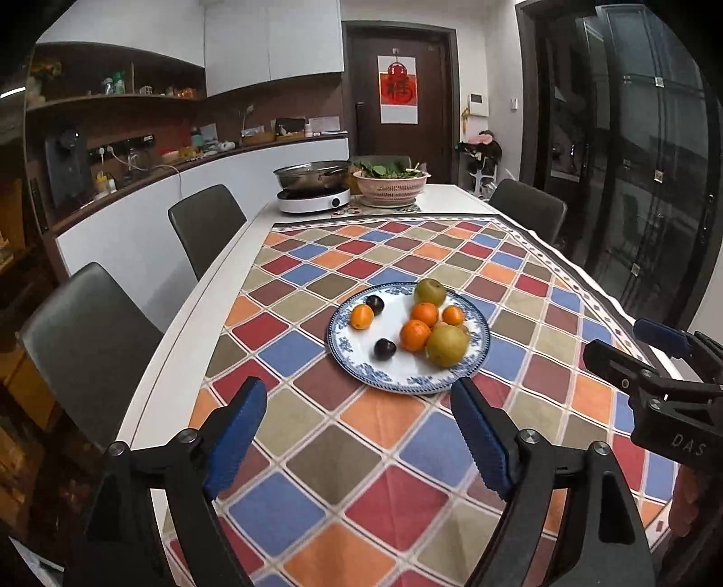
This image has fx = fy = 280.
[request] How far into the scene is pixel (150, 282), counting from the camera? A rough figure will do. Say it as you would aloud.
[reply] ninety centimetres
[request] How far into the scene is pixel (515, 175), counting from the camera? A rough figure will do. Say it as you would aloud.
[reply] one hundred sixty-nine centimetres
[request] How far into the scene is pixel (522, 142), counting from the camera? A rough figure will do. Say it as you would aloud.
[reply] one hundred forty-eight centimetres
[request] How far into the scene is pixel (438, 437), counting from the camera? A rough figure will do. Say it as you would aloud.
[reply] twenty-five centimetres
